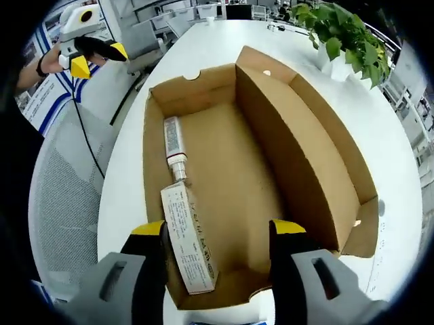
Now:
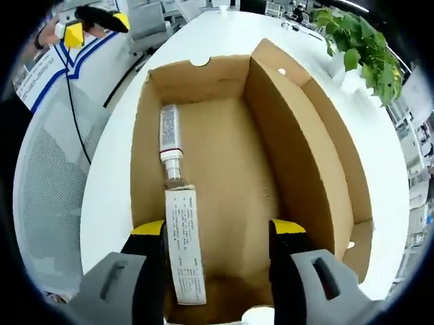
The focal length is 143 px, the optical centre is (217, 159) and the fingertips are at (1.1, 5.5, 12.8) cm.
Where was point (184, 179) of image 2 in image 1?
[190, 179]
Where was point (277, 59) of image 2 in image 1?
[261, 62]
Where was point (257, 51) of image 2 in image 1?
[240, 58]
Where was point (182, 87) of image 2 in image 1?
[180, 100]
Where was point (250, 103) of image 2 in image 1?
[242, 107]
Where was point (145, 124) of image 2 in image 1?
[152, 135]
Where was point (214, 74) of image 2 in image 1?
[206, 85]
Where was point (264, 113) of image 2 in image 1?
[255, 113]
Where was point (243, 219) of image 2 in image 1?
[245, 215]
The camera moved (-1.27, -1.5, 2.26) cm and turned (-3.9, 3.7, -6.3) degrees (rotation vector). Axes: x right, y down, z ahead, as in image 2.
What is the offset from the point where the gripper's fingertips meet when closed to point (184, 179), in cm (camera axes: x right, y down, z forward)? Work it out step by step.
Match in image 1: (190, 179)
Lens distortion: small
With the camera's turn undone = (190, 179) rotated by (3.9, -3.7, 6.3) degrees = (179, 166)
Disparity in y = 166 - 179 = -13 px
Pixels from centre = 166 - 159 = 7 px
Depth = (focal length * move down - pixels from centre * move ahead) / disparity = (143 * (-1.5) - 7 * 2.26) / (-13) = (-214.5 - 15.82) / (-13) = -230.32 / (-13) = 17.7 cm
Right of the camera = (x - centre x) * depth / focal length = (184 - 217) * 17.7 / 143 = -4.1 cm
Down from the camera = (y - centre y) * depth / focal length = (179 - 159) * 17.7 / 143 = 2.5 cm
From the fingertips = (right, down, depth) - fingertips = (-4.1, 2.5, 17.7) - (1.1, 5.5, 12.8) = (-5.2, -3.0, 4.9) cm
Between the fingers? no
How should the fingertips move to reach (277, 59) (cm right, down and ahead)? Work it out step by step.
Match in image 1: (261, 62)
Lens distortion: too large to triangulate
Depth by eye ~ 17.5 cm
Right of the camera ~ 9.8 cm
Down from the camera ~ -16.4 cm
From the fingertips = (right, down, depth) - fingertips = (9.8, -16.4, 17.5) - (1.1, 5.5, 12.8) = (8.7, -21.9, 4.7) cm
Between the fingers? no
